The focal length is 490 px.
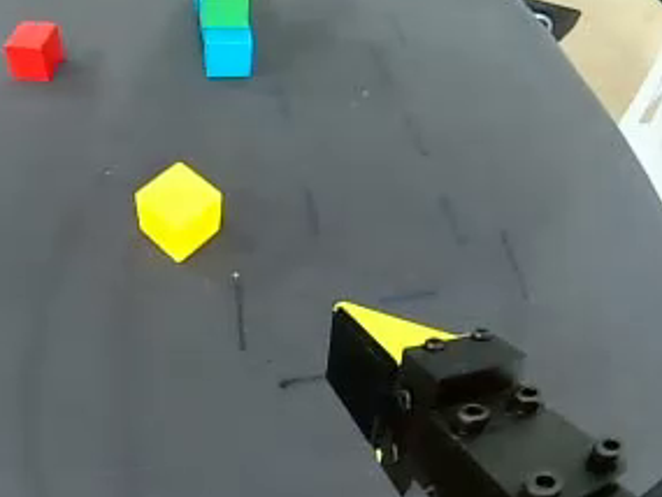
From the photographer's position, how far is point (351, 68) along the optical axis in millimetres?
334

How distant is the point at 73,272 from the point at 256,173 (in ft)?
0.37

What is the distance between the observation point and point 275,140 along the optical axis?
28.7 cm

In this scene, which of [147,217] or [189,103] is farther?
[189,103]

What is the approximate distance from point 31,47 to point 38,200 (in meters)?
0.11

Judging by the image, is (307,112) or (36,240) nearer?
(36,240)

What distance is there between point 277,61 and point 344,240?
0.481ft

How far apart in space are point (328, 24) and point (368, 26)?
0.03 meters

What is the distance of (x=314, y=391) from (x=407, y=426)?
14.1 cm

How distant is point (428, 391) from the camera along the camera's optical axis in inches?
3.03

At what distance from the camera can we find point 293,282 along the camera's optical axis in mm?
242

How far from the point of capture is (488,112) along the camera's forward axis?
33.6cm

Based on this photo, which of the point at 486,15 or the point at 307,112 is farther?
the point at 486,15

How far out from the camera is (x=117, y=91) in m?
0.28

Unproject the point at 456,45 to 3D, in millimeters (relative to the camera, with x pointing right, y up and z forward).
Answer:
(112, 157, 374)

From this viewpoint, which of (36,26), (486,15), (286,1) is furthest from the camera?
(486,15)

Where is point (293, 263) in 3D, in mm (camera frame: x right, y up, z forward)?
(-18, -7, 247)

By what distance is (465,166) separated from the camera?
305 millimetres

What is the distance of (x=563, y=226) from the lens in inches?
11.59

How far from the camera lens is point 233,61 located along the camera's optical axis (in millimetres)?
298

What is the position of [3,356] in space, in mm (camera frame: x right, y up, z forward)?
(-144, -58, 188)

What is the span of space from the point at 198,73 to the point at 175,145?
6.8cm

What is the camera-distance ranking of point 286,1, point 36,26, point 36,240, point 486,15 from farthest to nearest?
point 486,15 → point 286,1 → point 36,26 → point 36,240
